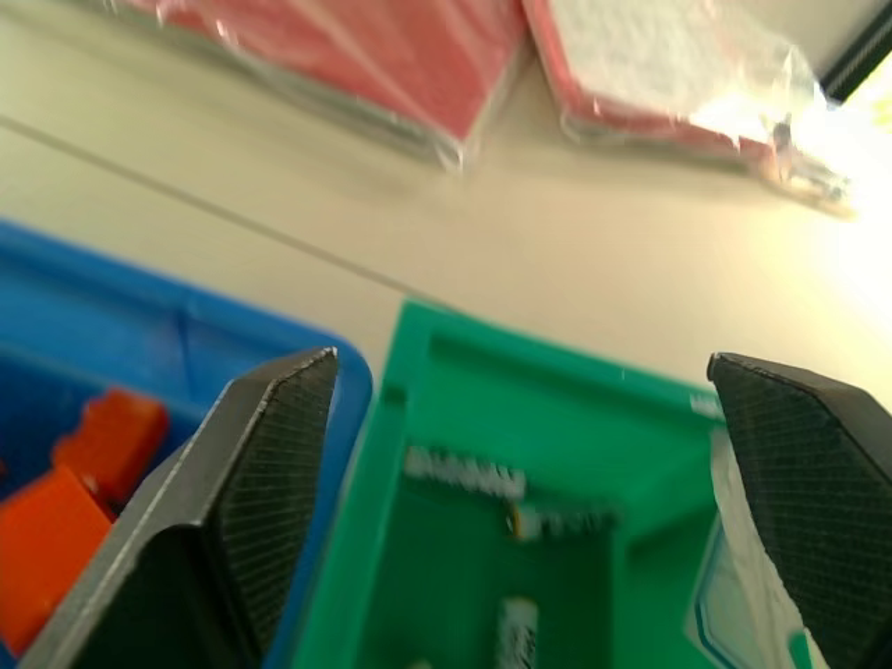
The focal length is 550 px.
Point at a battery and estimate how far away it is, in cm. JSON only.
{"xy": [519, 616], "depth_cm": 18.4}
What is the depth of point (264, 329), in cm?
15.3
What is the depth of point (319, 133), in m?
0.294
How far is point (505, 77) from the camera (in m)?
0.360
